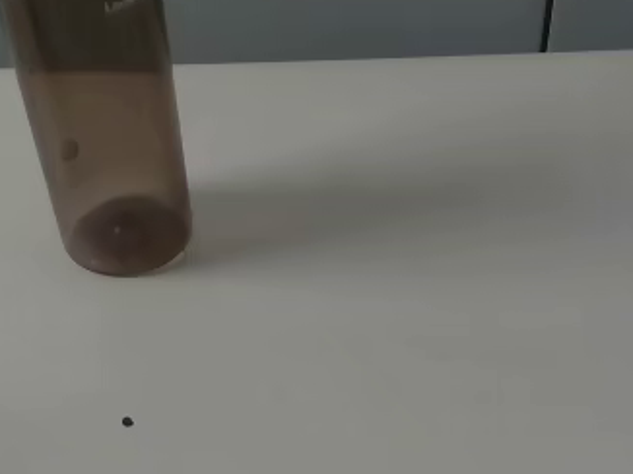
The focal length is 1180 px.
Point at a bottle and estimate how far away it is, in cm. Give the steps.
Position in the image: (99, 115)
Edges: (28, 113), (172, 93)
Size in pixels = √((172 − 28)² + (113 − 93)²) = 145 px
Physical size ≈ 6.2 cm
Distance = focal length × physical size / size in pixels = 1180 × 6.2 / 145 = 50.5 cm
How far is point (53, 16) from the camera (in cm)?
45.4
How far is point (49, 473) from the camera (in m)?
0.477
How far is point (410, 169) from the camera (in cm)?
61.5
